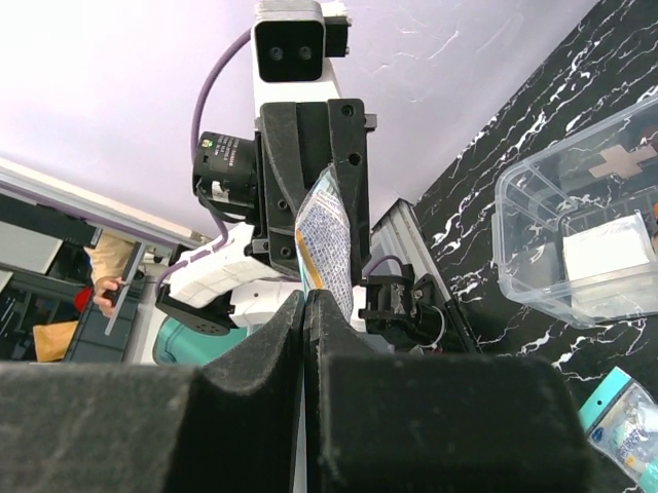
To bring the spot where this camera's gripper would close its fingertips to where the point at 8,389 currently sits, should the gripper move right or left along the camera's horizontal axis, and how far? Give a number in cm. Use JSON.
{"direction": "left", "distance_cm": 1.7}

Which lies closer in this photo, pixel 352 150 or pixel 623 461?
pixel 352 150

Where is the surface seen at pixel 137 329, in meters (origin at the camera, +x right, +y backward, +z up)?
(-1.010, -2.110, -0.414)

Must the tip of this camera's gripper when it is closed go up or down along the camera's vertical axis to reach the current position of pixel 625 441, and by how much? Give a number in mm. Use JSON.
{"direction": "down", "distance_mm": 159}

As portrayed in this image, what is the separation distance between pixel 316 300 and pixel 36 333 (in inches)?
109.03

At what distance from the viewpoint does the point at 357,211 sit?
238 mm

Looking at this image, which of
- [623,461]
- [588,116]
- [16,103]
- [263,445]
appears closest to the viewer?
[263,445]

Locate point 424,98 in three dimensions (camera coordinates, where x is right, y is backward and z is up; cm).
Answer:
(16.4, -70.0, 26.5)

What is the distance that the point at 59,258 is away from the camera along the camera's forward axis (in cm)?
260.1

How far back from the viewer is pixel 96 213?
2.352 feet

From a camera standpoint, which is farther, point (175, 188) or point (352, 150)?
point (175, 188)

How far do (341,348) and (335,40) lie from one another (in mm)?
221

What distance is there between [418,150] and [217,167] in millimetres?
532

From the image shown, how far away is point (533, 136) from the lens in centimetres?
61.0

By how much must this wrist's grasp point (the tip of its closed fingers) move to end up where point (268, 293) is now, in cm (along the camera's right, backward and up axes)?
(-7.6, -41.4, -4.3)

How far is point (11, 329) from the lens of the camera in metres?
2.527

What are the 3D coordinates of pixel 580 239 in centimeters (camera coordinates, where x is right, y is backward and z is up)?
(29.7, -47.5, 1.2)

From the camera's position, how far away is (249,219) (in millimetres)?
361

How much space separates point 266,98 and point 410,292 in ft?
1.224

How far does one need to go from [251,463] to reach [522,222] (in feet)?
1.646

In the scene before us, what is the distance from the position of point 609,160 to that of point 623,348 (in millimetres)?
194

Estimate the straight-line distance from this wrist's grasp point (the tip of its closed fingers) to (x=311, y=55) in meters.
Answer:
0.172

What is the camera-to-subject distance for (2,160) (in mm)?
655

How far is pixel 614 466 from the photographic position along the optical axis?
380 mm

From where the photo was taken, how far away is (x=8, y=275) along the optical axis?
247.9 cm

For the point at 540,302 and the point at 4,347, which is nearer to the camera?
the point at 540,302

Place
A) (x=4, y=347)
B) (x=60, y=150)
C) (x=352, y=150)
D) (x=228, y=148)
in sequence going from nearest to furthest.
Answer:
(x=352, y=150) < (x=228, y=148) < (x=60, y=150) < (x=4, y=347)
